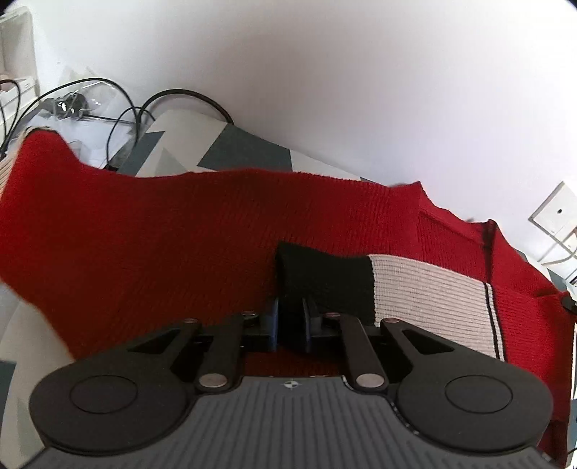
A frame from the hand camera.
the spot at pixel x=401, y=27 range from camera:
21 centimeters
greater camera distance (the spot at pixel x=485, y=153, the spot at pixel x=167, y=343):
the spot at pixel x=485, y=153
deeper of the spot at pixel x=273, y=46 and the spot at pixel x=311, y=14:
the spot at pixel x=273, y=46
the spot at pixel x=485, y=153 → the spot at pixel x=412, y=43 length:
18 centimeters
distance from the spot at pixel x=401, y=27 to the spot at pixel x=167, y=343:
33 centimeters
the spot at pixel x=412, y=43 camera range:
22 centimeters
the spot at pixel x=207, y=146 depth from viewpoint:
26 centimeters
straight-line distance the spot at pixel x=311, y=14 to the spot at pixel x=273, y=46:
6 centimeters
